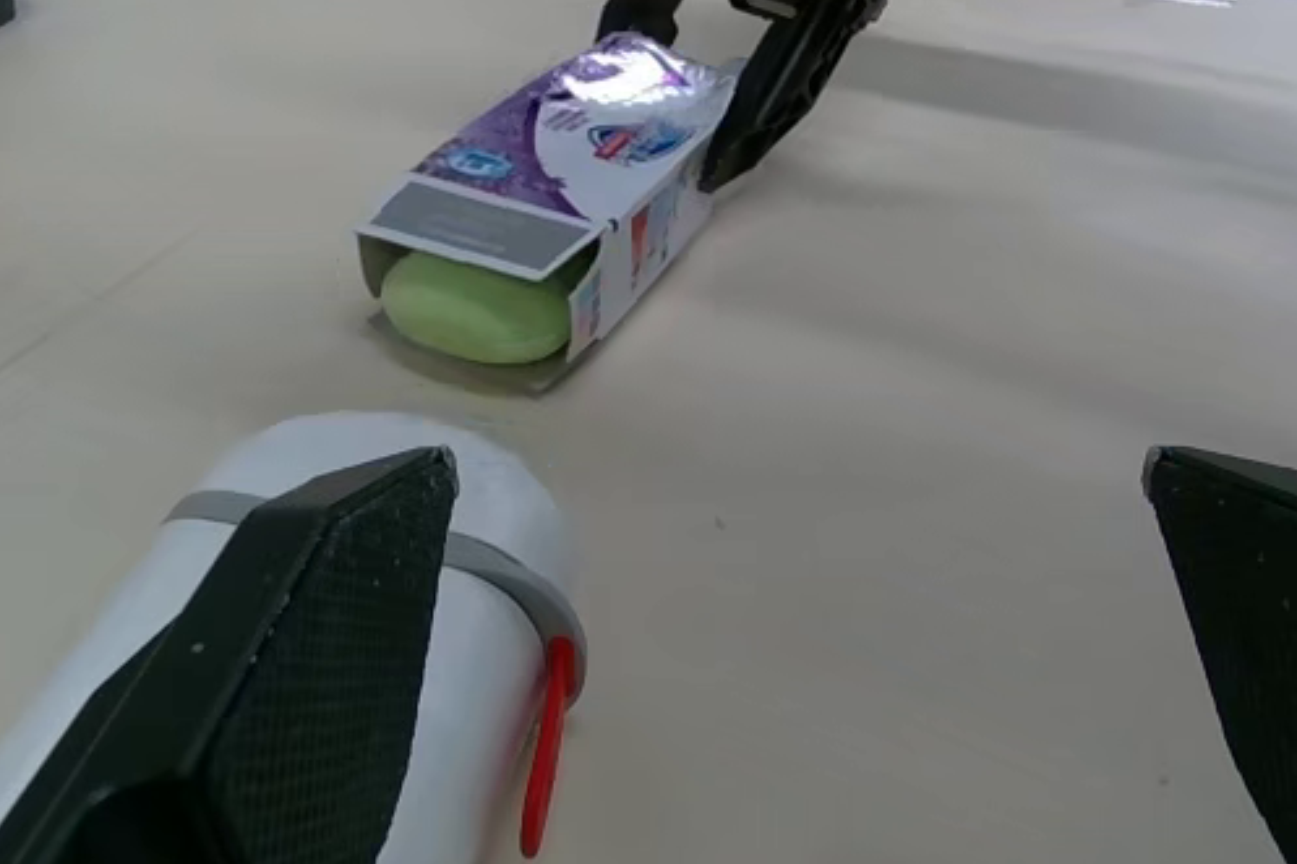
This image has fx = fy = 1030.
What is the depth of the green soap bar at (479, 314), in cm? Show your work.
True span ≈ 4.6 cm
Opposite edges: (381, 293), (569, 334)
Span in pixels = √((569 - 381)² + (334 - 293)²) = 192 px
Depth = focal length × true span / span in pixels = 1030 × 4.6 / 192 = 24.7 cm
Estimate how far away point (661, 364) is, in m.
0.26
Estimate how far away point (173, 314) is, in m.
0.26
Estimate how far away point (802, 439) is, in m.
0.24
